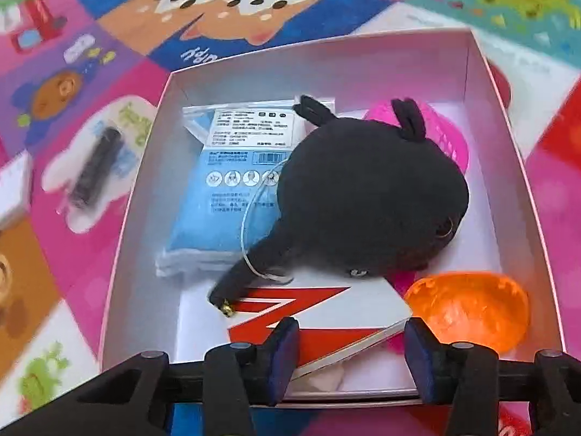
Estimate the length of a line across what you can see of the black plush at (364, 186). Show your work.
Actual size ≈ 8.6 cm
Edges: (278, 184), (468, 190)
Apparent size = √((468 − 278)² + (190 − 184)²) = 190 px
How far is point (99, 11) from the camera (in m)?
0.444
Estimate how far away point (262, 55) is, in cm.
22.5
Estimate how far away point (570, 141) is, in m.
0.238
